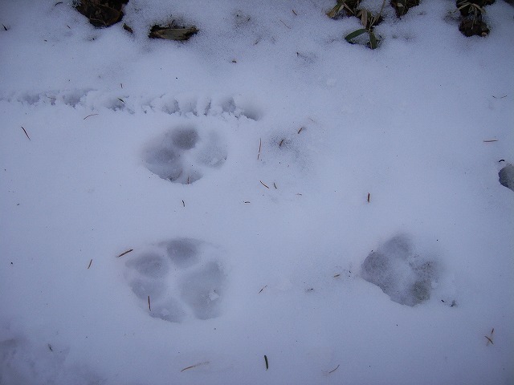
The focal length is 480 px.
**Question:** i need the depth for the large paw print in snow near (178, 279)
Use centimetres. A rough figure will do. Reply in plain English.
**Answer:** Around 48 cm.

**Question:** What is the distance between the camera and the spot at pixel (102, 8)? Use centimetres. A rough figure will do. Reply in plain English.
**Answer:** 51 cm, roughly.

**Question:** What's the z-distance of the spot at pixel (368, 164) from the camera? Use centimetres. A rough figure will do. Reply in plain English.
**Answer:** Estimated at 49 cm.

